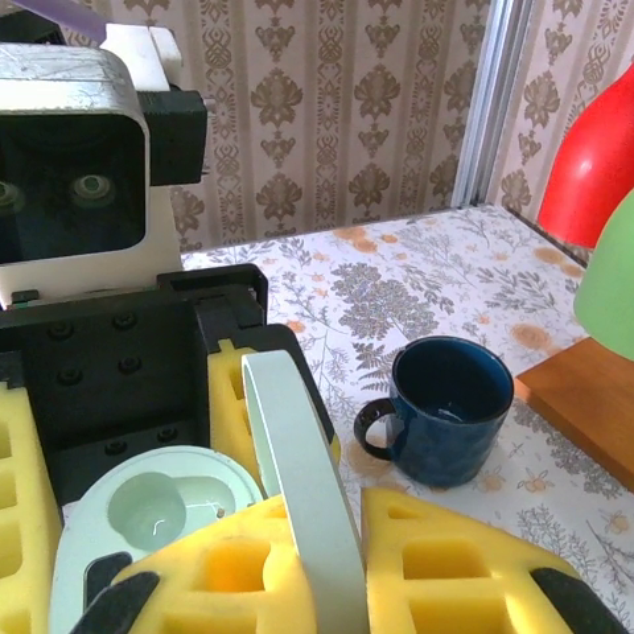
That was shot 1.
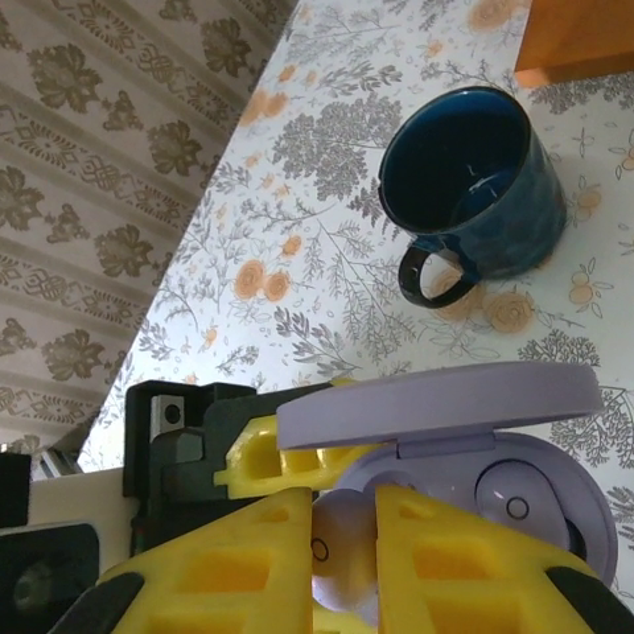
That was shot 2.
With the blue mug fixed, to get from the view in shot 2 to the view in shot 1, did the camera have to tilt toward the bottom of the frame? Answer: No.
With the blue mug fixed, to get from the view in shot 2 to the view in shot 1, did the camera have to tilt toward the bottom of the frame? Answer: No.
